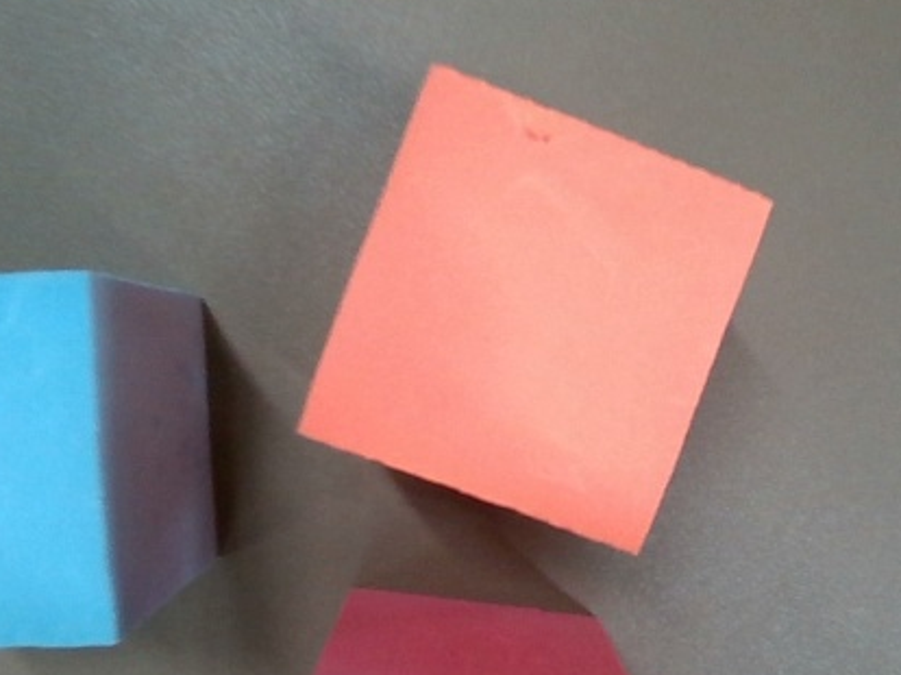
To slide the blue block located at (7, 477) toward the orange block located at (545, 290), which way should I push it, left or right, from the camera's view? Right
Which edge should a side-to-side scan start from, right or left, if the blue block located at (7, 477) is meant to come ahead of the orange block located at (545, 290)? Left
